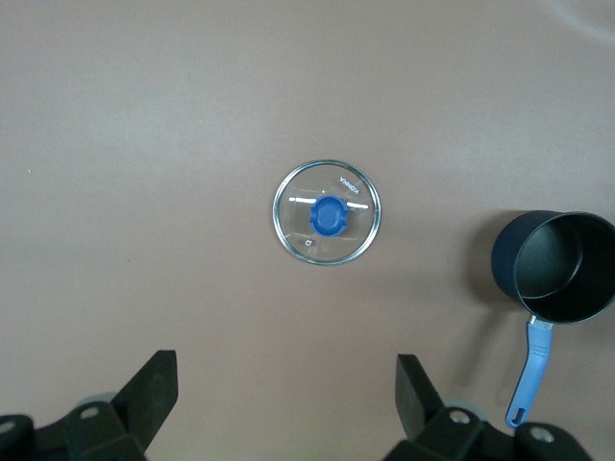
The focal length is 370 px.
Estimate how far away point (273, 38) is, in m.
0.56
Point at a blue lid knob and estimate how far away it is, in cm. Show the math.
Position in the image: (330, 210)
Edges: (326, 236), (331, 195)
Apparent span = √((331 - 326)² + (236 - 195)²) = 41 px
True span ≈ 6.2 cm
Distance = focal length · true span / apparent span = 370 · 6.2 / 41 = 56.0 cm
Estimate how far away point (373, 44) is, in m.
0.57
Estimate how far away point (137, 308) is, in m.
0.63
